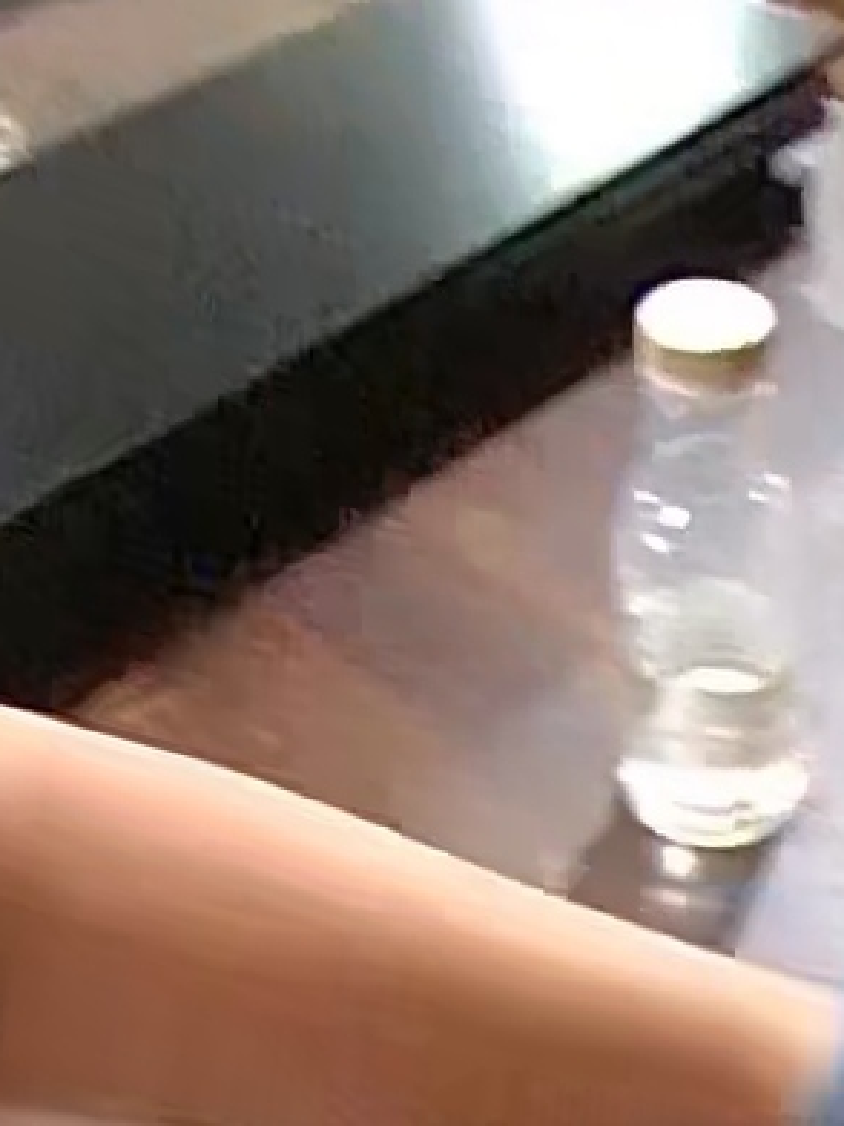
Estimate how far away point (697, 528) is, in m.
0.628
